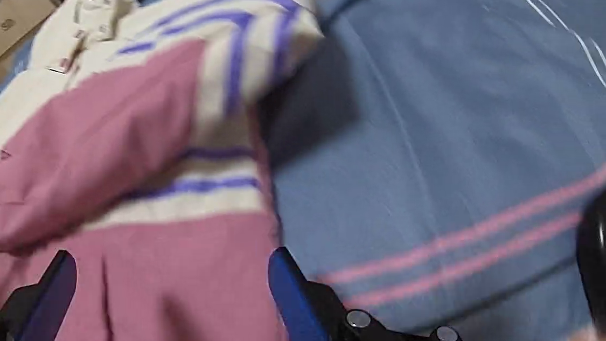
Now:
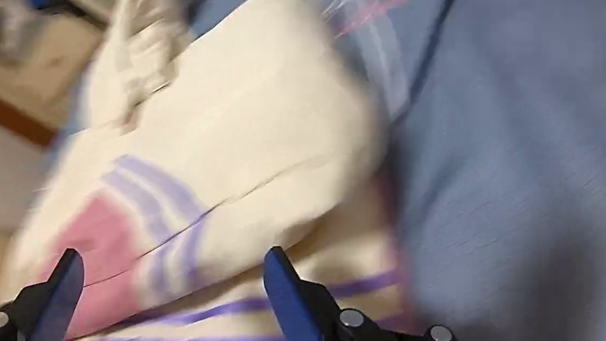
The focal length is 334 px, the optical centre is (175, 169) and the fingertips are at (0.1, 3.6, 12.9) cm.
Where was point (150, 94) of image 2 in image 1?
[92, 44]
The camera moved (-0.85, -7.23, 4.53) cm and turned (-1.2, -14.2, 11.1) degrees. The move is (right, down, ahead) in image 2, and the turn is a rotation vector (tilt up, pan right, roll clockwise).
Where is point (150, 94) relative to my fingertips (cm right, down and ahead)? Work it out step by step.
Same point in image 1: (92, 44)
Lens distortion: too large to triangulate
Depth by eye ~ 36.4 cm
Right of the camera = (x - centre x) * depth / focal length = (150 - 175) * 36.4 / 334 = -2.7 cm
Down from the camera = (y - centre y) * depth / focal length = (94 - 169) * 36.4 / 334 = -8.2 cm
Offset = (right, down, depth) - fingertips = (-2.7, -8.2, 36.4) - (0.1, 3.6, 12.9) = (-2.8, -11.8, 23.5) cm
Between the fingers? no
